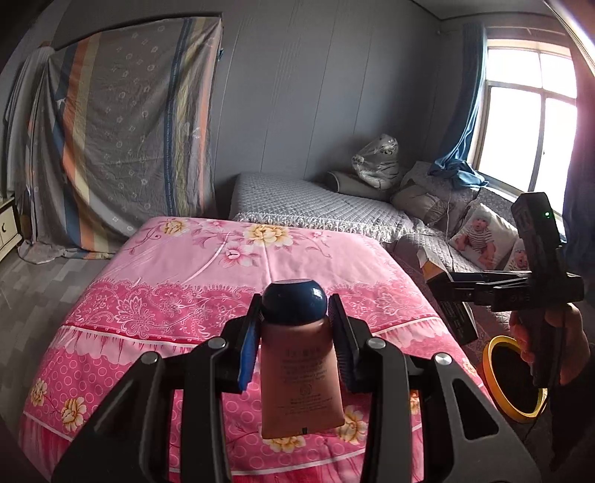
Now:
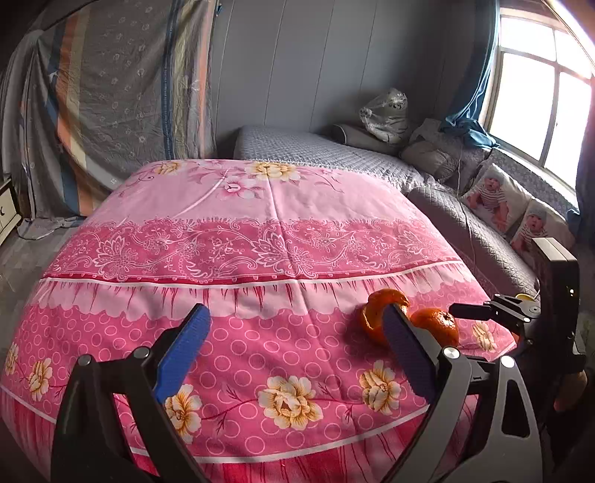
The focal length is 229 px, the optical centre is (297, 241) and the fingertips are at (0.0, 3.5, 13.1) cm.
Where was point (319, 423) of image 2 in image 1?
[303, 449]
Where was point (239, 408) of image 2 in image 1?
[245, 438]
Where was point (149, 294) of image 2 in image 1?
[169, 352]
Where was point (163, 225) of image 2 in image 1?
[175, 290]
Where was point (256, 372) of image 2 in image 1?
[257, 413]
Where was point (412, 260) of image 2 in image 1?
[387, 321]
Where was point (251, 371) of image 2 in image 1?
[253, 412]
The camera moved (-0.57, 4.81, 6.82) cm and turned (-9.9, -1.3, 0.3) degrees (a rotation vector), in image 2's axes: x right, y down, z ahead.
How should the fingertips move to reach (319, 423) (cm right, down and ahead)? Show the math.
In image 1: (303, 449)
Lens distortion: too large to triangulate
Depth by eye ≈ 13.4 cm
Right of the camera ≈ 1.7 cm
Down from the camera ≈ 14.0 cm
From the fingertips = (right, down, depth) - fingertips = (1.7, 14.0, 13.4) - (0.0, 3.5, 13.1) = (1.7, 10.5, 0.3) cm
Would closing now pinch that exact spot? no
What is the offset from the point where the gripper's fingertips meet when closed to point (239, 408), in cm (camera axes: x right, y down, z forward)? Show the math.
In image 1: (245, 438)
Lens distortion: too large to triangulate
Depth by eye ≈ 13.6 cm
Right of the camera ≈ -4.5 cm
Down from the camera ≈ 12.8 cm
From the fingertips = (right, down, depth) - fingertips = (-4.5, 12.8, 13.6) - (0.0, 3.5, 13.1) = (-4.5, 9.3, 0.5) cm
Would closing now pinch that exact spot? no
